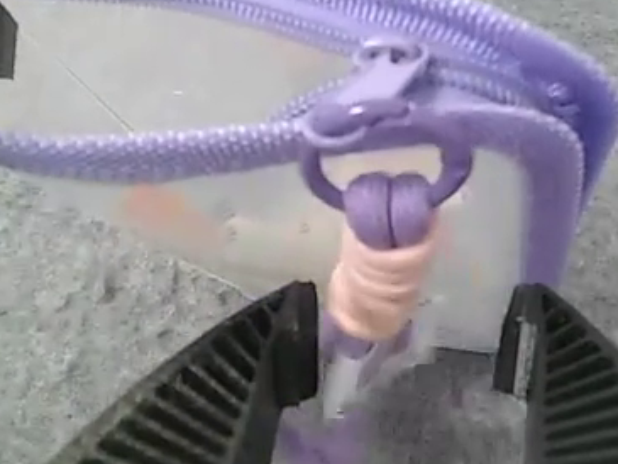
1. What's the range from the camera to the slider located at (x=381, y=83)? Use a full sentence.
From the viewpoint of this photo, the slider located at (x=381, y=83) is 11 centimeters away.
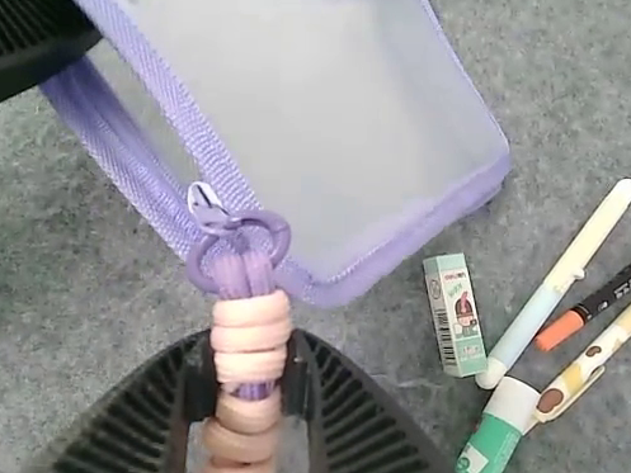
2. What's the range from the camera to the spot at pixel (x=295, y=396)? Use a full sentence.
From the viewpoint of this photo, the spot at pixel (x=295, y=396) is 12 centimeters away.
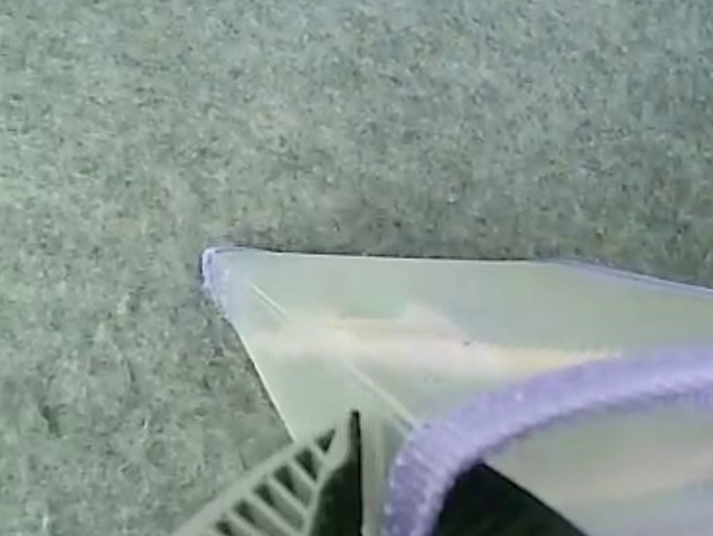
3. What's the range from the camera to the grey felt-like table cover located at (x=112, y=66)? Use a full sentence.
From the viewpoint of this photo, the grey felt-like table cover located at (x=112, y=66) is 33 centimeters away.
